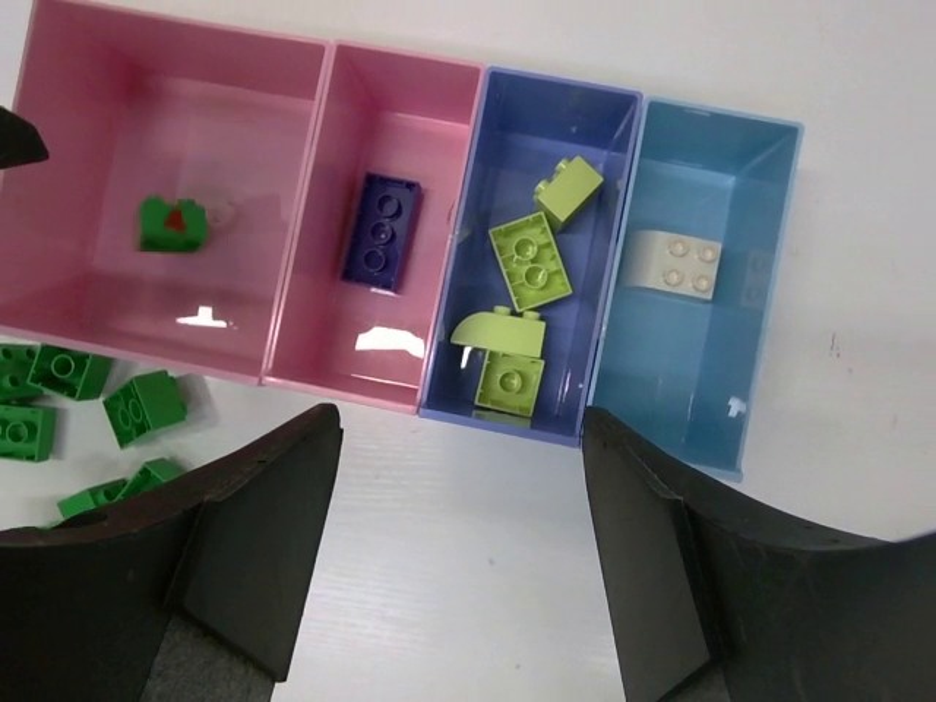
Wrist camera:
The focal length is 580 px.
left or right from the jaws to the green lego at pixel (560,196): Right
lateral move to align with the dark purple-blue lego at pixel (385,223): Left: 4.9 centimetres
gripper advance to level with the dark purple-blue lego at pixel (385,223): 17.8 centimetres
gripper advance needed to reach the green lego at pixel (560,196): 17.2 centimetres
